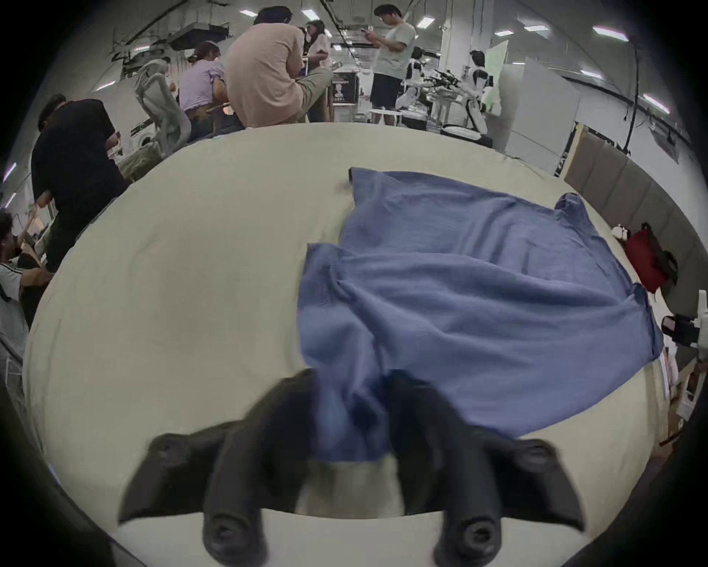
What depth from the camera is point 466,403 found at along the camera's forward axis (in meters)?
0.10

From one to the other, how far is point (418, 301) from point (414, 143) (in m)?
0.54

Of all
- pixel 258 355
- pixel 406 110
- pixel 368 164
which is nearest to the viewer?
pixel 258 355

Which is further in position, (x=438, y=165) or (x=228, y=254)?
(x=438, y=165)

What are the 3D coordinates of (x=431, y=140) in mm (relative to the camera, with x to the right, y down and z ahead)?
(252, -468, 550)

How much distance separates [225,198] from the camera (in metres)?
0.25

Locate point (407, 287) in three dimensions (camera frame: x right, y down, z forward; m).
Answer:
(0.038, 0.002, 0.146)

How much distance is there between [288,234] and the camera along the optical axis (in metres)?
0.20

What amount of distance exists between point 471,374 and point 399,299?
2.78 inches

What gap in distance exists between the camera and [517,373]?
110mm

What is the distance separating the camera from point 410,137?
1.738 feet

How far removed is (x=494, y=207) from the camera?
0.798 ft

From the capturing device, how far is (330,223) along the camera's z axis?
0.687 ft

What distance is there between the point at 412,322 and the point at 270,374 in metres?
0.09

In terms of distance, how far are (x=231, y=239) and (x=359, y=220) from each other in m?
0.13

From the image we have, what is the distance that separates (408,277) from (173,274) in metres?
0.22

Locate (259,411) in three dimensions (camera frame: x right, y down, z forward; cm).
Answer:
(-3.8, 5.1, 6.9)

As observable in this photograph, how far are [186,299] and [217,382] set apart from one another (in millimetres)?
83

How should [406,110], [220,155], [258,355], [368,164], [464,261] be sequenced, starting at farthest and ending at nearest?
[406,110] → [220,155] → [368,164] → [464,261] → [258,355]

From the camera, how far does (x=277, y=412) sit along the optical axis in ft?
0.23

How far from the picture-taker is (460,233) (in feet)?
0.65

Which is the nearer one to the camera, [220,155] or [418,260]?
[418,260]

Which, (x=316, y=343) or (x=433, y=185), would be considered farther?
(x=433, y=185)
